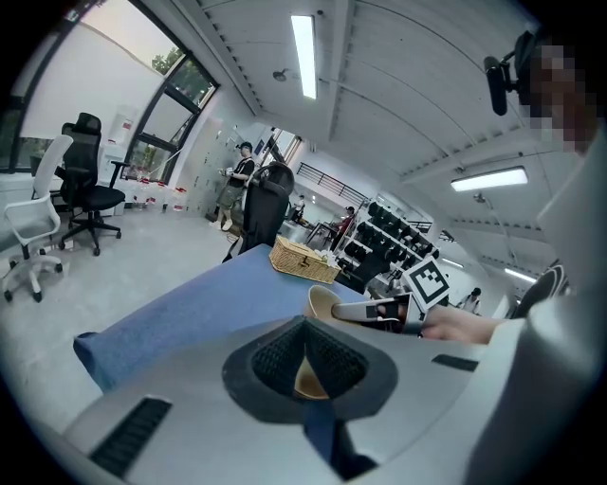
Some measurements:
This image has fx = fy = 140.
Between the point at <264, 131> and the point at <426, 294>, how far is it? Use m. Roughly is fine. Tell me briefly.
=> 5.1 meters or so.
nearer the camera? the point at <426, 294> or the point at <264, 131>
Tell me briefly.
=> Should be the point at <426, 294>.
Can you tell if the point at <182, 277> is more than 0.7 meters away from the camera?
=> Yes
Could you work out the distance between the point at <209, 224> and the point at <383, 242>? Use m. Roughly is fine. Tell me briefly.
=> About 3.5 meters.
Less than 4 meters from the camera: is that where the point at <209, 224> is?
=> Yes
How far is the point at <182, 277> from the point at <188, 237>? Use m. Roughly is fine. Tell me briefly.
=> approx 0.9 meters
Is the point at <220, 146> more than 5 meters from where the picture was taken?
=> No
